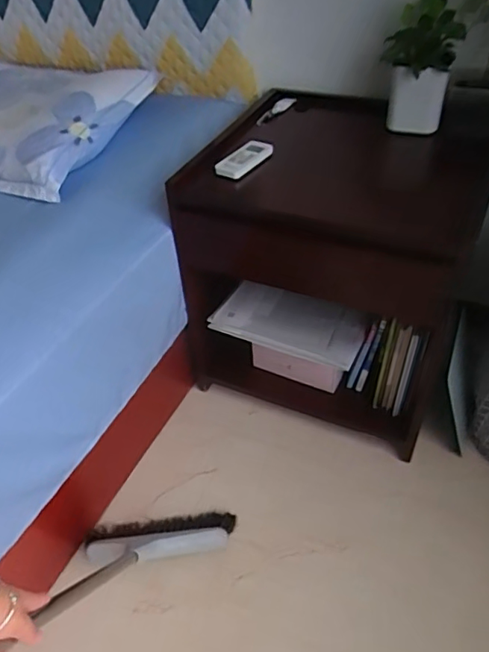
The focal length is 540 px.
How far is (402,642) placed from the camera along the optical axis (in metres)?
0.954

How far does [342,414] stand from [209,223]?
564 millimetres

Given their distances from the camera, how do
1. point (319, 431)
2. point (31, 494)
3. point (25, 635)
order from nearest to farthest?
1. point (25, 635)
2. point (31, 494)
3. point (319, 431)

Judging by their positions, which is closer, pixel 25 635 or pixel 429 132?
pixel 25 635

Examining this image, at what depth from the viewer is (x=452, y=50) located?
105.4 centimetres

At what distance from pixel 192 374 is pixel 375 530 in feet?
1.835

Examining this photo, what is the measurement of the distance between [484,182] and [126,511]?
107.2cm

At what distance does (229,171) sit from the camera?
1.066 m

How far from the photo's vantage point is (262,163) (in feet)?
3.524

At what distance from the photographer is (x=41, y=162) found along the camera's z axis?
3.678 ft

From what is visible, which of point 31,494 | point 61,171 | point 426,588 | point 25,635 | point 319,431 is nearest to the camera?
point 25,635

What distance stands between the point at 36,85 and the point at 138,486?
1.064 meters

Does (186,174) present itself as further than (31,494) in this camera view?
Yes

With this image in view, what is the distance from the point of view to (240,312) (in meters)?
1.251

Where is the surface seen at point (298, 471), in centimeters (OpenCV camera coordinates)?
(12.3, 32.9, 120.4)

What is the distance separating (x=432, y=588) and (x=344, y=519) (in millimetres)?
206

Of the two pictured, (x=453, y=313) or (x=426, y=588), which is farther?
(x=453, y=313)

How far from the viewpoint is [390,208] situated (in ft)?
4.460

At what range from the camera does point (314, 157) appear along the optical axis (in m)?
1.308

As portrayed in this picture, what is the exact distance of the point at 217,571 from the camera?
105.5cm

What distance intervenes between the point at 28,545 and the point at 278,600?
19.03 inches

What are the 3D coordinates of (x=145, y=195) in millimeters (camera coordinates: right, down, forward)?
(-201, -266, 1096)

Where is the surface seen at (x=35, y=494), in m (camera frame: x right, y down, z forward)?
(-0.346, 0.280, 0.870)
